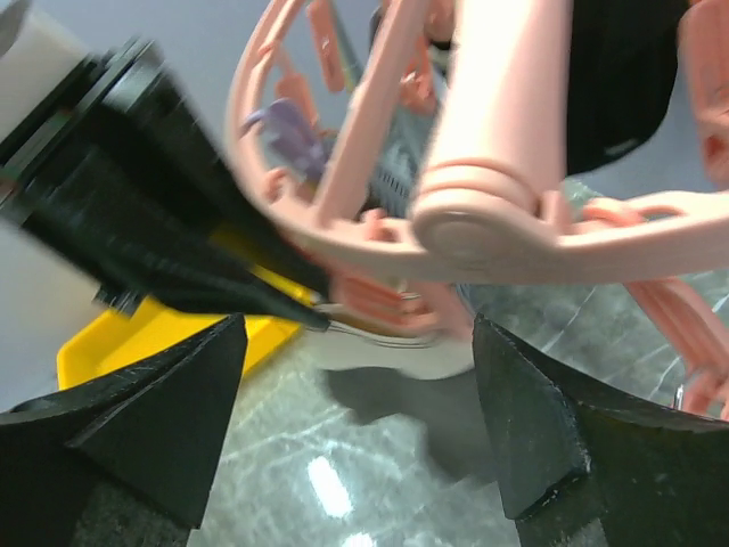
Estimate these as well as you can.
Estimate how far from the lens point (155, 497) is. (in centimetres) Number only.
8.9
Estimate the real-world distance between point (415, 427) and point (314, 271). (in centimetres) Number only.
32.7
Tell me how far it is between point (628, 388) and point (155, 497). (in centimetres) Number only.
44.0
Am I right that point (628, 388) is closer to the camera than point (489, 369), or not? Write 1 for yes and 0 for no.
0
